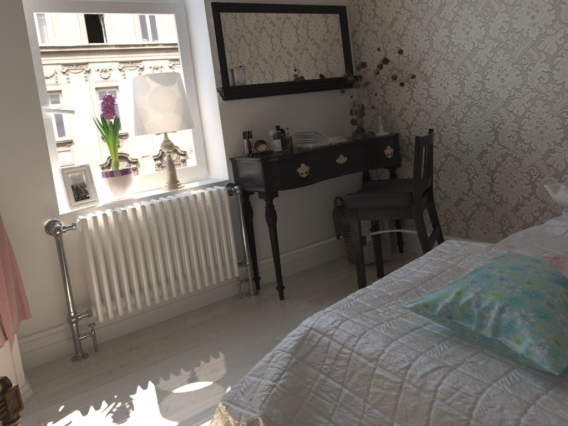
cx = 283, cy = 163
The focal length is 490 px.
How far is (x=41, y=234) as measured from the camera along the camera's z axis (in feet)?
7.72

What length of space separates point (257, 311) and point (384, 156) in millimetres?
1228

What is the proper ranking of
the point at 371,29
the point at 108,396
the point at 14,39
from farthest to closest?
the point at 371,29, the point at 14,39, the point at 108,396

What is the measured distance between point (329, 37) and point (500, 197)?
1521 millimetres

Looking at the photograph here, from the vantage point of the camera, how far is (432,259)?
1.52 meters

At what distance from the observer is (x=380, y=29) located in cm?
325

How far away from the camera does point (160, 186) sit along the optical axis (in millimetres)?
2968

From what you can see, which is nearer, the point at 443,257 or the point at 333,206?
the point at 443,257

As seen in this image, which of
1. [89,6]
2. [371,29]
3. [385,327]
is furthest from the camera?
[371,29]

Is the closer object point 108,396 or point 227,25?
point 108,396

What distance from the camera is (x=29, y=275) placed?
233 centimetres

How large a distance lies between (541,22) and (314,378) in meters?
2.09

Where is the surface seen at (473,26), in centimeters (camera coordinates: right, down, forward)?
(105, -76, 270)

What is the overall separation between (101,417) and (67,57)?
5.89ft

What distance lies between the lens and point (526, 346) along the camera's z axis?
911 mm

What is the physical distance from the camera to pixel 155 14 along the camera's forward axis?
292 centimetres

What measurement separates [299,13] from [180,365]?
2.22 metres

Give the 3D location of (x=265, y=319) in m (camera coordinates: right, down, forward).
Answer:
(-0.09, 0.81, 2.54)

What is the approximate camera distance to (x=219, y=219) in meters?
2.73

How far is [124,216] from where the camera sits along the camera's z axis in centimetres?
242

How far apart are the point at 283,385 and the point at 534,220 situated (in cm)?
195

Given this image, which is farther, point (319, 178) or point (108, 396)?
point (319, 178)

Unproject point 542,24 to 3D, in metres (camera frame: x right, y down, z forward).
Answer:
(1.27, -0.68, 2.41)
